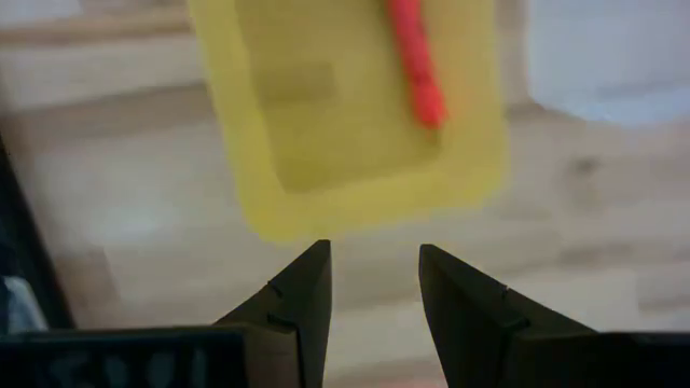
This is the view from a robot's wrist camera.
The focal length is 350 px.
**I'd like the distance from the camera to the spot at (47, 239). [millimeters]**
around 224 mm

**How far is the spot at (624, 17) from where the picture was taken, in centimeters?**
around 21.5 cm

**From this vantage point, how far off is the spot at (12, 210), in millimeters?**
around 210 mm

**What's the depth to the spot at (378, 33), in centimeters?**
around 20.7 cm

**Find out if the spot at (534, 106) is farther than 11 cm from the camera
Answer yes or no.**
yes

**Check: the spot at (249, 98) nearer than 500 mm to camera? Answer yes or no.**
yes

